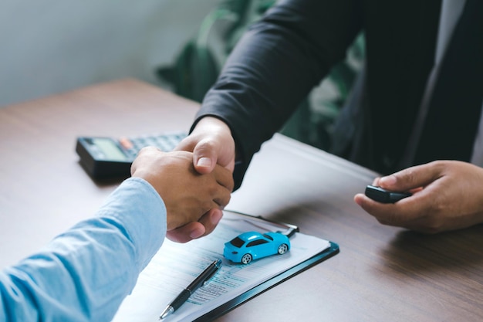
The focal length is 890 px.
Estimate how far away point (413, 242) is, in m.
1.039
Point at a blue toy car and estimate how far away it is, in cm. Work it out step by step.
Position in the image: (255, 246)
Endpoints: (223, 252), (289, 241)
Size in the image = √((289 - 223)² + (252 - 241)²) = 67 px
True size ≈ 7.3 cm
Depth = focal length · true size / size in the image = 890 · 7.3 / 67 = 97.0 cm
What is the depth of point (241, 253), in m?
0.959
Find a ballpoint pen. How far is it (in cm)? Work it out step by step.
Position in the image: (191, 288)
Endpoints: (159, 319), (221, 260)
Size in the image = √((221 - 159)² + (319 - 260)²) = 86 px
True size ≈ 8.7 cm
Depth = focal length · true size / size in the image = 890 · 8.7 / 86 = 90.0 cm
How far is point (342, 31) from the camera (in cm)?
141.5
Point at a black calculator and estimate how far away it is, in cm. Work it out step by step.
Position in the image: (119, 152)
Endpoints: (79, 161), (187, 134)
Size in the image = √((187 - 79)² + (161 - 134)²) = 111 px
True size ≈ 14.4 cm
Depth = focal length · true size / size in the image = 890 · 14.4 / 111 = 115.5 cm
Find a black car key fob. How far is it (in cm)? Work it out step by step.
Position in the image: (384, 194)
Endpoints: (366, 191), (410, 195)
Size in the image = √((410 - 366)² + (195 - 191)²) = 44 px
True size ≈ 5.2 cm
Depth = focal length · true size / size in the image = 890 · 5.2 / 44 = 105.2 cm
